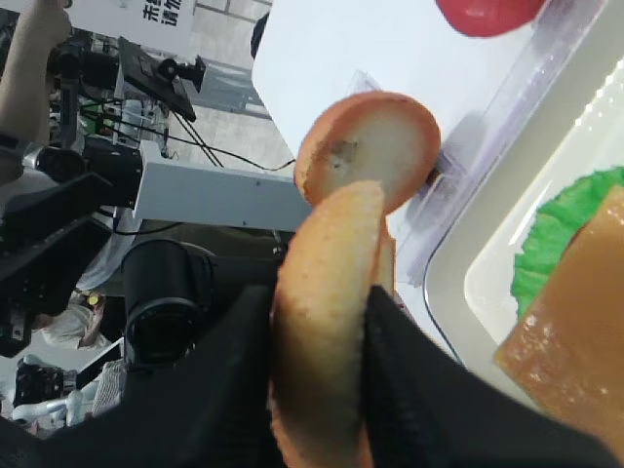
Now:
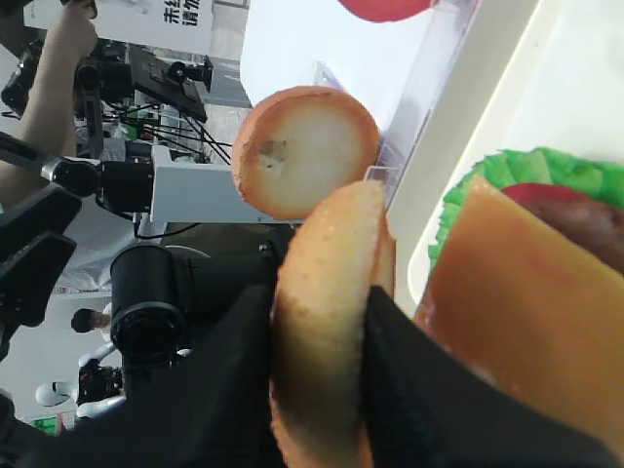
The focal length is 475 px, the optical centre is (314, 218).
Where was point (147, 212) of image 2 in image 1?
[130, 207]
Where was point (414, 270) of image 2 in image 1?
[473, 278]
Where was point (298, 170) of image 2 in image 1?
[362, 172]
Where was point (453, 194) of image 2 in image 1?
[550, 206]
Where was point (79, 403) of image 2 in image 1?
[15, 404]
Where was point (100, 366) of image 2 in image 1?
[41, 366]
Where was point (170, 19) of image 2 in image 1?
[149, 17]
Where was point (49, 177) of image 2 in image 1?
[31, 165]
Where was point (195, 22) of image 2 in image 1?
[174, 22]
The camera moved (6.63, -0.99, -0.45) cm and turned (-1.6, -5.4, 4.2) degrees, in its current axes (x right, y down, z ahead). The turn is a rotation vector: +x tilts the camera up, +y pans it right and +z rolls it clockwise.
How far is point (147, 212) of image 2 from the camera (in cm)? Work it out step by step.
Same point in image 1: (130, 207)
Lens distortion: small
Without the rotation = (130, 207) rotated by (1.6, 5.4, -4.2) degrees = (179, 206)
Disparity in x = 179 - 147 = 32 px
Pixels from centre = 179 - 314 = -135 px
Depth = (focal length * move right - pixels from centre * move ahead) / disparity = (475 * 6.63 - (-135) * (-0.45)) / 32 = (3149.25 - 60.75) / 32 = 3088.5 / 32 = 96.5 cm
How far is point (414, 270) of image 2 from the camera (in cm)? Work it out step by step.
Same point in image 1: (473, 278)
Lens distortion: small
Without the rotation = (473, 278) rotated by (1.6, 5.4, -4.2) degrees = (528, 253)
Disparity in x = 528 - 414 = 114 px
Pixels from centre = 528 - 314 = 214 px
Depth = (focal length * move right - pixels from centre * move ahead) / disparity = (475 * 6.63 - 214 * (-0.45)) / 114 = (3149.25 - (-96.3)) / 114 = 3245.55 / 114 = 28.5 cm
